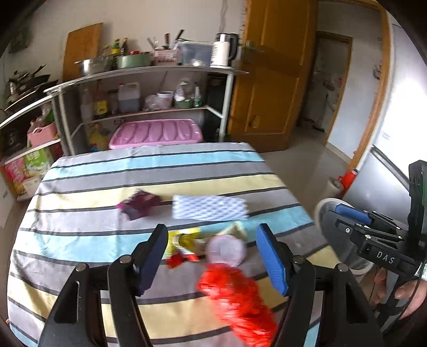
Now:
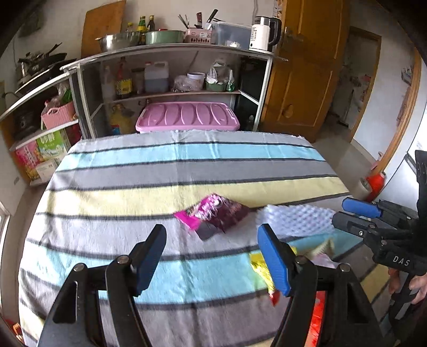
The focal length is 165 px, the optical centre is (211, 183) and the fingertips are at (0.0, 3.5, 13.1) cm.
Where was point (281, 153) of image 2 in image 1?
[215, 158]
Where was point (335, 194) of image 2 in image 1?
[263, 189]
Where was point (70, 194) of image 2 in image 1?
[52, 196]
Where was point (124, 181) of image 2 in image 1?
[89, 186]
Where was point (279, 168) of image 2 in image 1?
[208, 171]
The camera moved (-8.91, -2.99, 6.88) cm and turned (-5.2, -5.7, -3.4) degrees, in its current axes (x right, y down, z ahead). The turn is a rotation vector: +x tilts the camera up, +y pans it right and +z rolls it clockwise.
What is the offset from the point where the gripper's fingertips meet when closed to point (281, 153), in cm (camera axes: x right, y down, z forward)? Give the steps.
Match in image 1: (215, 158)
Lens distortion: too large to triangulate
Depth by eye ≈ 30.8 cm
Right of the camera ≈ 14.2 cm
Down from the camera ≈ -6.2 cm
Offset = (right, down, depth) − fingertips = (14.2, -6.2, 30.8) − (0.0, 3.5, 13.1) = (14.2, -9.7, 17.7) cm
Between the fingers? no
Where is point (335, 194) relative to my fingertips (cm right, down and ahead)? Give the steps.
Match in image 1: (263, 189)
Lens distortion: too large to triangulate
Depth by eye ≈ 23.8 cm
Right of the camera ≈ 22.7 cm
Down from the camera ≈ 2.1 cm
Offset = (right, down, depth) − fingertips = (22.7, 2.1, 23.8) − (0.0, 3.5, 13.1) = (22.7, -1.4, 10.7) cm
Between the fingers? no
